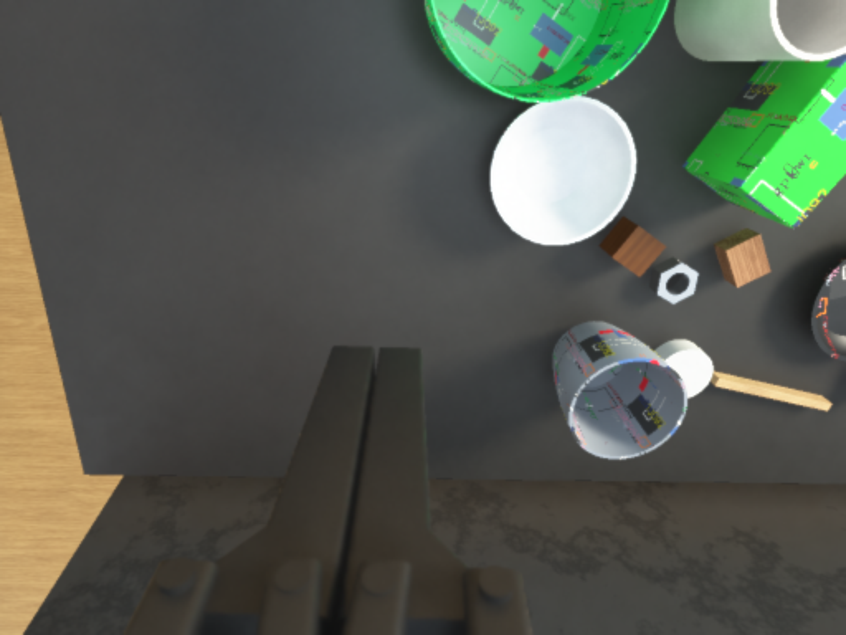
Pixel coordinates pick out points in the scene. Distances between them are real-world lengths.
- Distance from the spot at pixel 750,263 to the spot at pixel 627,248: 4.6in
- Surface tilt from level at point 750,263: 0°
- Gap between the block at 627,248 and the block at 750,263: 2.3in
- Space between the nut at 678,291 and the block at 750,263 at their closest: 1.0in
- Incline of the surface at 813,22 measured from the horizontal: 90°
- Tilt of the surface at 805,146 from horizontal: 0°
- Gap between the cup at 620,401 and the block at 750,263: 3.7in
